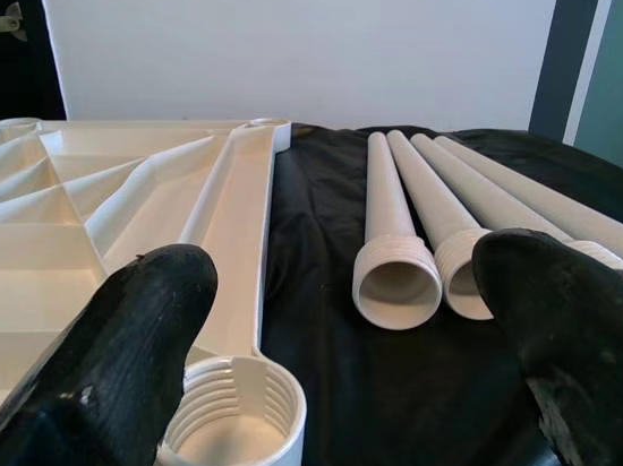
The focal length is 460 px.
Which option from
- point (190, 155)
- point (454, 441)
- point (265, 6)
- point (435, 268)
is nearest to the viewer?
point (454, 441)

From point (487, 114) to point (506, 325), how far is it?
0.755 m

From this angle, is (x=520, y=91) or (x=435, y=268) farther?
(x=520, y=91)

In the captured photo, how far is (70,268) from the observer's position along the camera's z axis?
11.17 inches

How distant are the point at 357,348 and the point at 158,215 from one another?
20.0 cm

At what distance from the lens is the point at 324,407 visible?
0.594 feet

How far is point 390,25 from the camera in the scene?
2.299ft

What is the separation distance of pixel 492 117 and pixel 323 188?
0.468 meters

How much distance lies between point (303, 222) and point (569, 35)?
64.9 centimetres

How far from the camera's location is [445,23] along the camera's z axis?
27.79 inches

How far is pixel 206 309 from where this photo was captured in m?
0.097

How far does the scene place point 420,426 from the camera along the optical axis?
0.173 meters

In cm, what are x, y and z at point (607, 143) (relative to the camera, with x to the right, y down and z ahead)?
(52.8, -16.1, 81.3)

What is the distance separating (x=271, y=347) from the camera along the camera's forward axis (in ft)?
0.701

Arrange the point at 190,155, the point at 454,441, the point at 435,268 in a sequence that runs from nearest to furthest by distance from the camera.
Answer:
the point at 454,441
the point at 435,268
the point at 190,155

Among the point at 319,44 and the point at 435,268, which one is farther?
the point at 319,44

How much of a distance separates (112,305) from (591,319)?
6.9cm

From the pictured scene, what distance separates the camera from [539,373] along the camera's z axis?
78mm

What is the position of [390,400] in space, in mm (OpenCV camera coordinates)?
(31, 67, 186)

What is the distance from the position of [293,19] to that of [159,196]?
43.3cm

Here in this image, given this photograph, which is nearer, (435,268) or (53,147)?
(435,268)

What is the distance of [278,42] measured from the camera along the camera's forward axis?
699 millimetres

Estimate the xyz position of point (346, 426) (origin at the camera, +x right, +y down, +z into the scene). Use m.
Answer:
(0.013, 0.072, 0.173)
